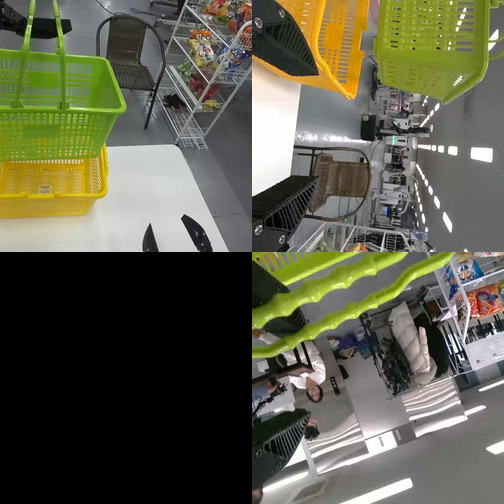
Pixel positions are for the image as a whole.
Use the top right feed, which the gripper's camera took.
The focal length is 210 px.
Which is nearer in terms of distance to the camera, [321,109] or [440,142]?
[321,109]

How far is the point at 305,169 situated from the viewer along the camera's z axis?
225.2 centimetres

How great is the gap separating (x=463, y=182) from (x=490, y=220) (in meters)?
1.632

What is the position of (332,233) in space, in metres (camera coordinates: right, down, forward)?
(-0.673, 1.611, 3.115)

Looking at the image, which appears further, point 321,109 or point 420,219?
point 420,219

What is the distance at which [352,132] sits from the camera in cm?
394.9

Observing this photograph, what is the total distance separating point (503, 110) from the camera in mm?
3554

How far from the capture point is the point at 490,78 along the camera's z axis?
4.220m

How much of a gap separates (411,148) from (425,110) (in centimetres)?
159.8

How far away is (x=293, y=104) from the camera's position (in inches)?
24.67

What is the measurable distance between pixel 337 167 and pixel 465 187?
4.246 m

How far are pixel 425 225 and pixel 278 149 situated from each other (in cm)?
922.7

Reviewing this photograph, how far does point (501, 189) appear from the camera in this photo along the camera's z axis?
337.7cm

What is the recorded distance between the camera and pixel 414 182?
27.964ft

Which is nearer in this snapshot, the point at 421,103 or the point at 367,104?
the point at 367,104

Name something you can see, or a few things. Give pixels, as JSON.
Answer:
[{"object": "green basket", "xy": [430, 42]}]

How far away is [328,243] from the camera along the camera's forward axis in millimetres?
3054

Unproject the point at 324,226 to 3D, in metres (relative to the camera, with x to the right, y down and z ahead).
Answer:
(-0.478, 0.900, 1.871)
